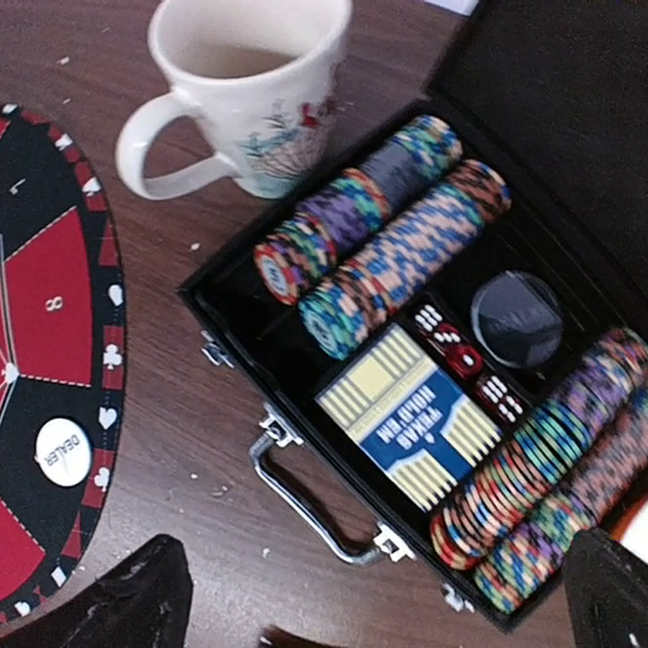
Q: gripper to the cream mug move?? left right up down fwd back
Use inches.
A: Go 2.9 in to the left, 5.1 in up and 8.2 in forward.
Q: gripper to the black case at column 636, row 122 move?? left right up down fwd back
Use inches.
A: Go 5.6 in to the right, 4.1 in up and 6.6 in forward.
